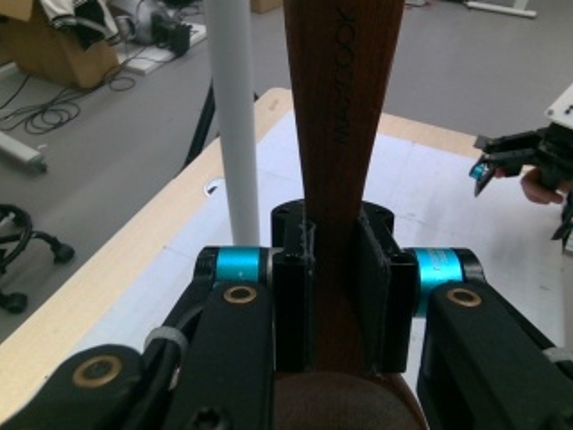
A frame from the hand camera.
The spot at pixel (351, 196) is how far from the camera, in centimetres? Approximately 9.0 centimetres
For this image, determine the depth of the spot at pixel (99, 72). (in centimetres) Approximately 209.3 centimetres
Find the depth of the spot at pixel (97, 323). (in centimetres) Approximately 45.9 centimetres
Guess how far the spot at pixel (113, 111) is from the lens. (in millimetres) Approximately 1947 millimetres
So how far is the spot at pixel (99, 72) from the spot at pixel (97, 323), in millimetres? Approximately 2019 millimetres
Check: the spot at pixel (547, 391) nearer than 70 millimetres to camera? Yes
